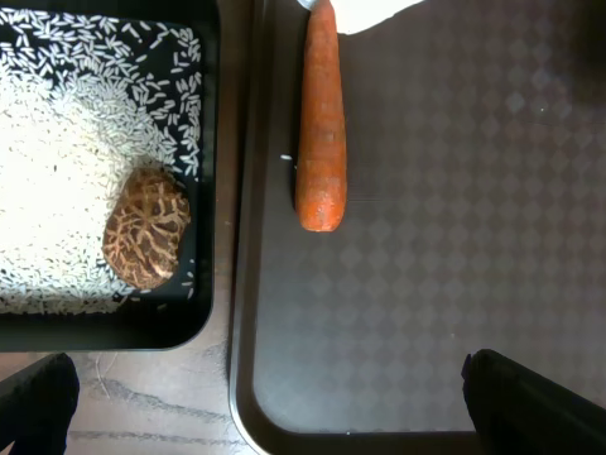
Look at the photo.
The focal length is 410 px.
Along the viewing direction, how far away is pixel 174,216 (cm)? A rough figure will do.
21
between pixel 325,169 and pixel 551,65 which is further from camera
pixel 551,65
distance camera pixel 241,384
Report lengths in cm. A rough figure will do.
24
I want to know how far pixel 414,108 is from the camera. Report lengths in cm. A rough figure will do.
26
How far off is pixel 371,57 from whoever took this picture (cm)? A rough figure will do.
26
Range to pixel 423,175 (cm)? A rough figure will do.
27
